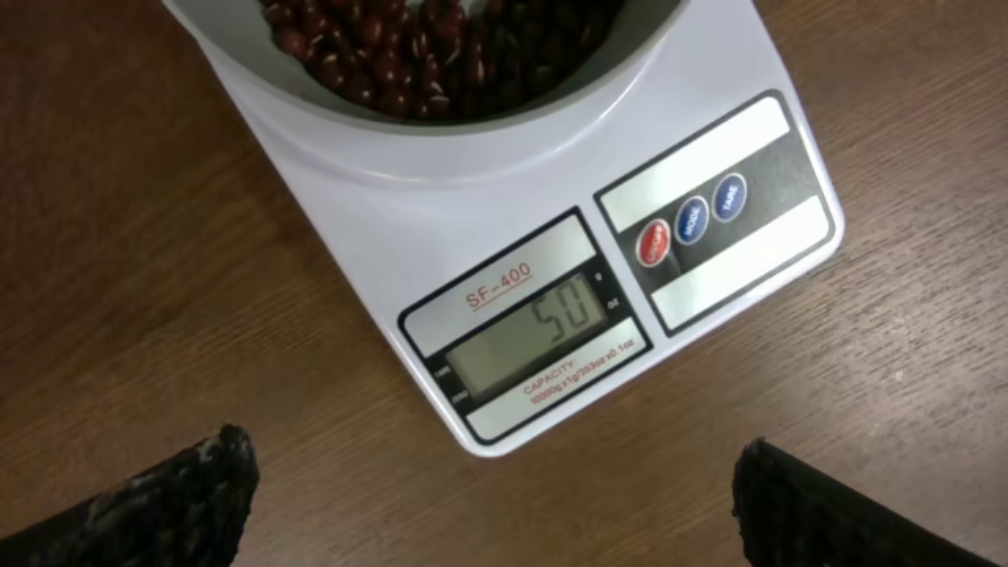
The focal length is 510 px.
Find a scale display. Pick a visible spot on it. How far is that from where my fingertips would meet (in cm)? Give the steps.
Where the fingertips would meet: at (499, 465), depth: about 9.5 cm
Scale display: at (558, 317), depth: about 16.9 cm
Ahead = object depth - fingertip depth = 16.9 - 9.5 = 7.4 cm
Right of the fingertips: about 1.9 cm
Down from the fingertips: about -2.3 cm
Distance = sqrt(ahead^2 + right^2 + down^2) = sqrt(7.4^2 + 1.9^2 + (-2.3)^2) = 8.0 cm
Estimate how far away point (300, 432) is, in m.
0.188
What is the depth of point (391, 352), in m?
0.186
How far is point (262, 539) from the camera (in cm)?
19.1
